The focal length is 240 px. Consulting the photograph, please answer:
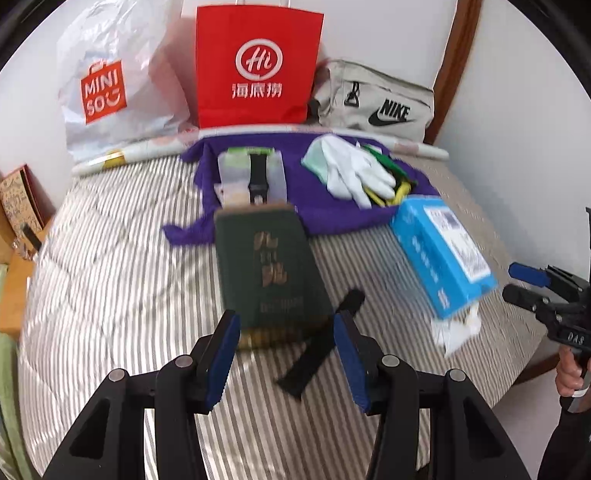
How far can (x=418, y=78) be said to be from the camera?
0.55 meters

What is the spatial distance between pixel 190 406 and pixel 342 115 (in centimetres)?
53.0

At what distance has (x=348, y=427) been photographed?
15.5 cm

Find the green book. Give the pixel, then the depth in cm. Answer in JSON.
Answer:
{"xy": [270, 274], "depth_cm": 17.2}

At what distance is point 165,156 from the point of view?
0.34m

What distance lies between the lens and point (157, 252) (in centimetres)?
23.8

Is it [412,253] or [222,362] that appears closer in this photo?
[222,362]

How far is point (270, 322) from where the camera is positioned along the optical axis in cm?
14.9

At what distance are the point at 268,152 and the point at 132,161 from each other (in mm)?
242

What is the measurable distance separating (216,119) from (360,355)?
47.0 centimetres

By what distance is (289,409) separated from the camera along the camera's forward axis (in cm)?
16.1

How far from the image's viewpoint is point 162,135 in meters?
0.34

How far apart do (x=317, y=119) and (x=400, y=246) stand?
0.38m

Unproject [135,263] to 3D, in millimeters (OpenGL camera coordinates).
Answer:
(-181, -23, -223)

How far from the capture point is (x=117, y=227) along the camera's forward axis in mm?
251

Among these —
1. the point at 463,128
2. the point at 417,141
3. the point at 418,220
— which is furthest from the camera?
the point at 463,128

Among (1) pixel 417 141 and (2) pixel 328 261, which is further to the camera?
(1) pixel 417 141

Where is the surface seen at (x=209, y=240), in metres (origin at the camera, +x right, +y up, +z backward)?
(-0.092, 0.000, -0.242)
